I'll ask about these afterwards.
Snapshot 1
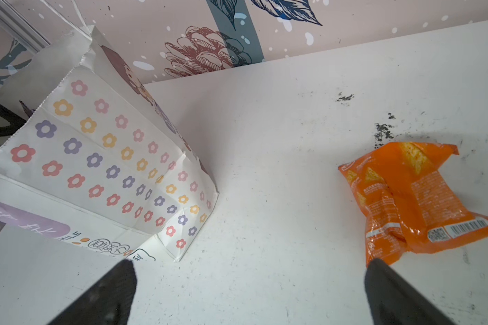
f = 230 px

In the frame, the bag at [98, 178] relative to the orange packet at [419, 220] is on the left.
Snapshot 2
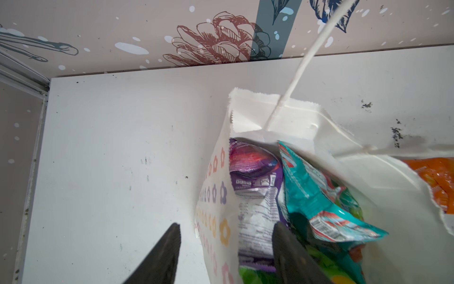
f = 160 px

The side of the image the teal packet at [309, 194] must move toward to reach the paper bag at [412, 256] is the right.
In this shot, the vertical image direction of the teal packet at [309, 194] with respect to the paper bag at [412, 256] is up.
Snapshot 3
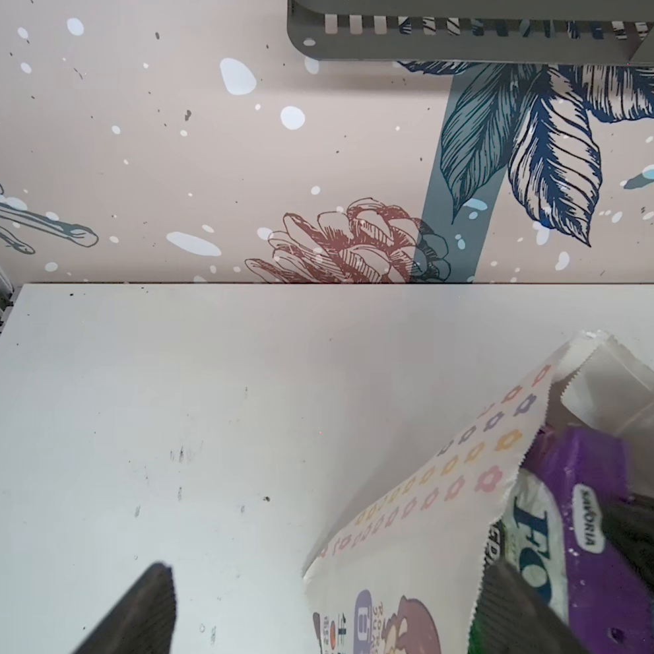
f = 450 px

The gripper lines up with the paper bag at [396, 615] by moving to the right.
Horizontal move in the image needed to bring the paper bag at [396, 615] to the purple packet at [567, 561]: right.
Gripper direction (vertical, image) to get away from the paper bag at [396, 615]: up.
